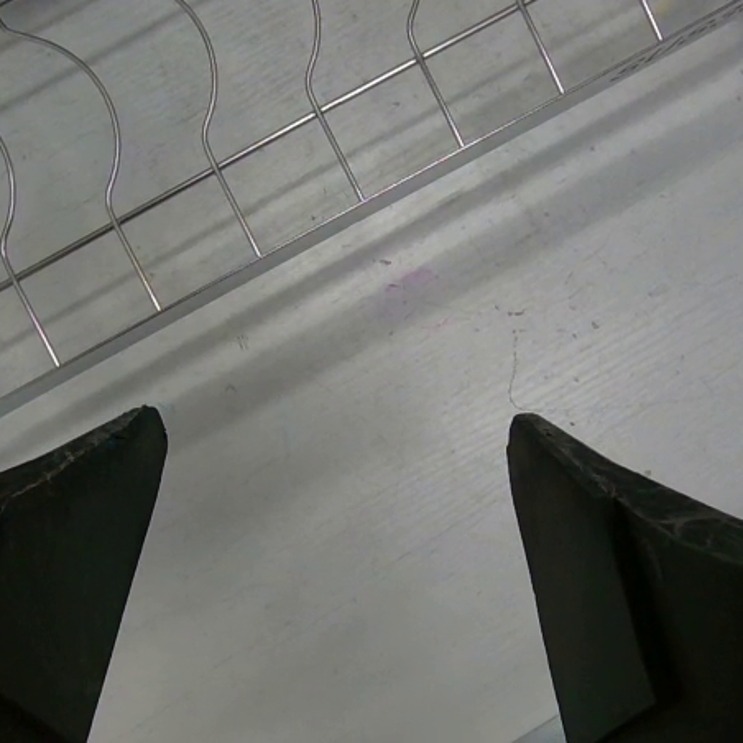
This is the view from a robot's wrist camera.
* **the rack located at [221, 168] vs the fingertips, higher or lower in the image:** higher
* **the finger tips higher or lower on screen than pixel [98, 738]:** higher
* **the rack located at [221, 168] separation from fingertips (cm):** 14.9
